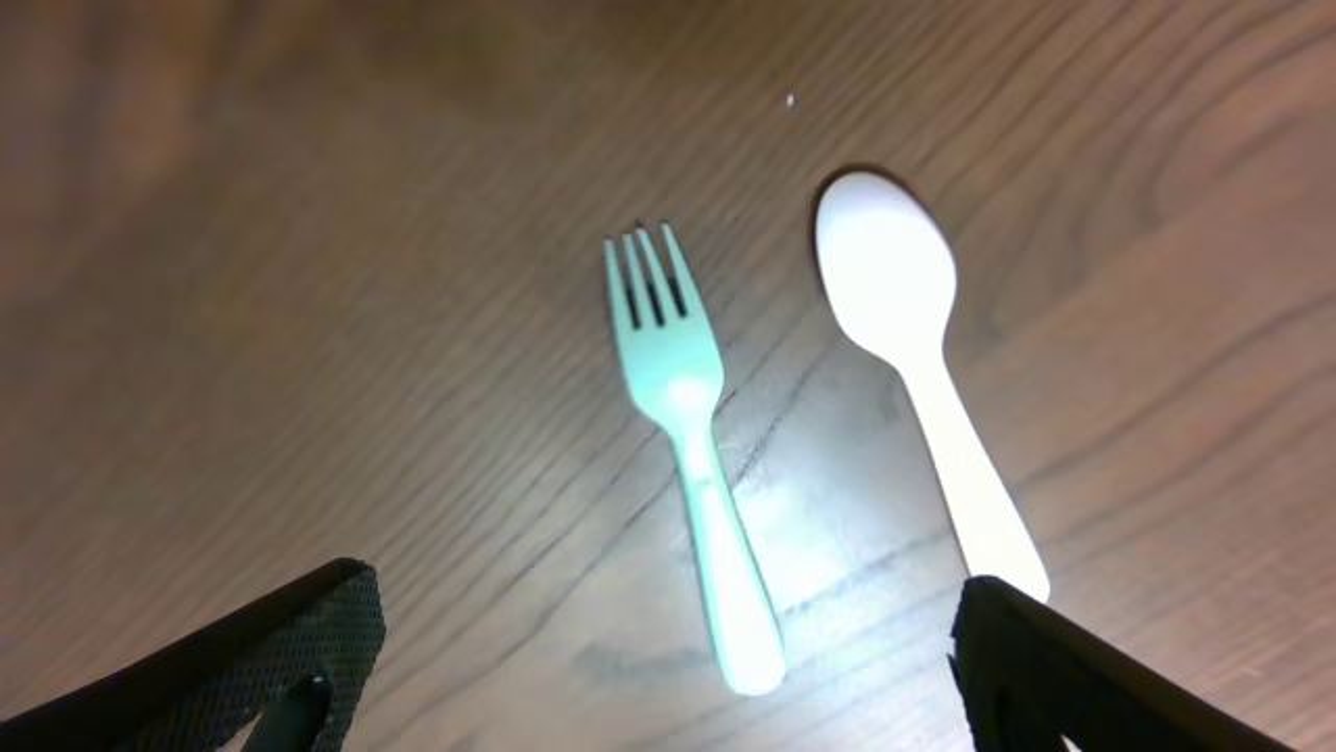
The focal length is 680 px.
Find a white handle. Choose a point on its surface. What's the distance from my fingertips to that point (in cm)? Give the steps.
Where the fingertips would meet: at (660, 621), depth ≈ 9.5 cm
White handle: at (998, 550), depth ≈ 21.9 cm
Forward = object depth − fingertip depth = 21.9 − 9.5 = 12.4 cm
Right of the fingertips ≈ 11.0 cm
Down from the fingertips ≈ 2.3 cm
Straight-line distance = √(forward² + right² + down²) = √(12.4² + 11.0² + 2.3²) = 16.7 cm
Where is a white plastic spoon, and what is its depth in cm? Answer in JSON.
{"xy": [884, 251], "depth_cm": 17.4}
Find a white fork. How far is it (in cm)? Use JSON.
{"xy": [660, 322], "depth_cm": 17.6}
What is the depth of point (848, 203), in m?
0.172
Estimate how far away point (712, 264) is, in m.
0.180
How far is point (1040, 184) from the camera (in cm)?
17.8
